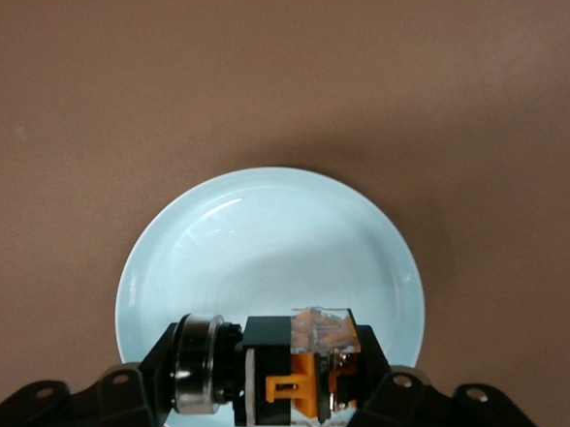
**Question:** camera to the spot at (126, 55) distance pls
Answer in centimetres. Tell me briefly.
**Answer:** That's 22.5cm.

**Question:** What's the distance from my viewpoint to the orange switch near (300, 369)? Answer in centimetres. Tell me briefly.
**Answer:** Looks like 12.1cm.

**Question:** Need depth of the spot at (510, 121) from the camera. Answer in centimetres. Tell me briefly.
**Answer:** Somewhere near 23.5cm.

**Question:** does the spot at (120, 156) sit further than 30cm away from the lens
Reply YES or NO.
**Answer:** NO

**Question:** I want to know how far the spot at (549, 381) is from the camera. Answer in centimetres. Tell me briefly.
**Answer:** 25.5cm or so.

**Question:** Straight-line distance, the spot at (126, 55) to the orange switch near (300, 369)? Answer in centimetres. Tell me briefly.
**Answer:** Approximately 20.4cm.

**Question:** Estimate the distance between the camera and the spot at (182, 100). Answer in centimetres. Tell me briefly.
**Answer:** Maybe 22.9cm.

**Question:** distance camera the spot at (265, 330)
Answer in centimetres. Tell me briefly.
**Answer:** 13.2cm.

